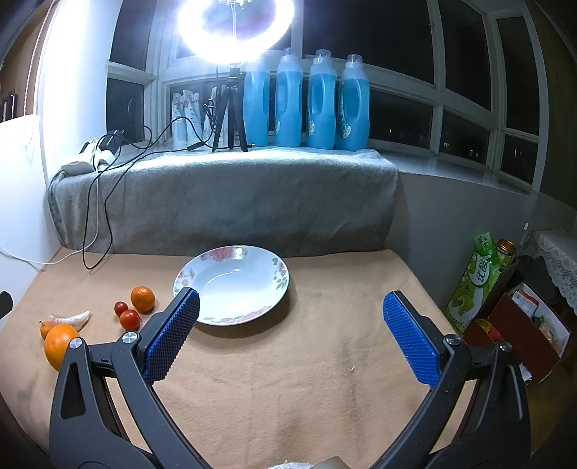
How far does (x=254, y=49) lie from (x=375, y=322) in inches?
22.73

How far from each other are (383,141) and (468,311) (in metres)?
0.960

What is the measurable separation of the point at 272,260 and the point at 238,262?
2.56 inches

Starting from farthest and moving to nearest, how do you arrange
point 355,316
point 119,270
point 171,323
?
point 119,270 > point 355,316 > point 171,323

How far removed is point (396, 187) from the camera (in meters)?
0.376

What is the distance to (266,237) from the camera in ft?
1.360

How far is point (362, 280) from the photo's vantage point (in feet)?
1.189

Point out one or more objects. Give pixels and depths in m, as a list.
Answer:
- empty white flowered plate (278, 281): 0.328 m

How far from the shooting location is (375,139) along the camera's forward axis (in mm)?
1097

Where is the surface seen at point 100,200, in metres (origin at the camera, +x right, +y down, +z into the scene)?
(-0.405, -0.058, 0.342)

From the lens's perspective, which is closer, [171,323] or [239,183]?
[171,323]

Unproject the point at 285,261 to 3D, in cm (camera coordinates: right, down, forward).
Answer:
(-0.9, 6.4, 42.3)

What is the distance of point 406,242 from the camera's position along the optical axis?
1.499ft

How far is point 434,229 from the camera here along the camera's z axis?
1.473 feet

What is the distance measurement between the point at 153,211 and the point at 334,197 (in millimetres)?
341

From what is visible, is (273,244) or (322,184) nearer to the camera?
(322,184)

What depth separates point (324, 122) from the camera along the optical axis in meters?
0.553

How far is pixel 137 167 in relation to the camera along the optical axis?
33.8cm
